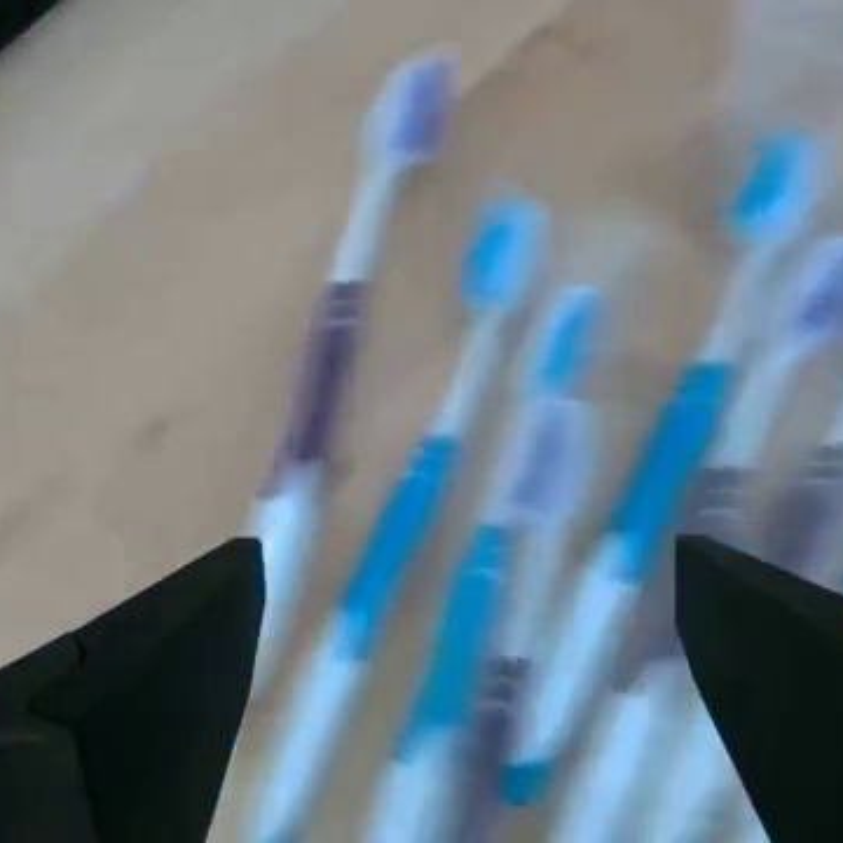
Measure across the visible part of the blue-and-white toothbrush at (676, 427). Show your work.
Real size ≈ 18.9 cm
Edge pixels: (512, 799), (805, 137)
Size in pixels = √((805 − 512)² + (799 − 137)²) = 724 px
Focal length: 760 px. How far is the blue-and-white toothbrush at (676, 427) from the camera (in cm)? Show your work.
Depth = focal length × real size ÷ size in pixels = 760 × 18.9 ÷ 724 = 19.8 cm
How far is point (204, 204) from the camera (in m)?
0.22
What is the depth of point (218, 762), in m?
0.09
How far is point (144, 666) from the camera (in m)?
0.07
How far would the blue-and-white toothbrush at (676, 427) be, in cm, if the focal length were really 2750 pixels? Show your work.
Depth = focal length × real size ÷ size in pixels = 2750 × 18.9 ÷ 724 = 71.8 cm
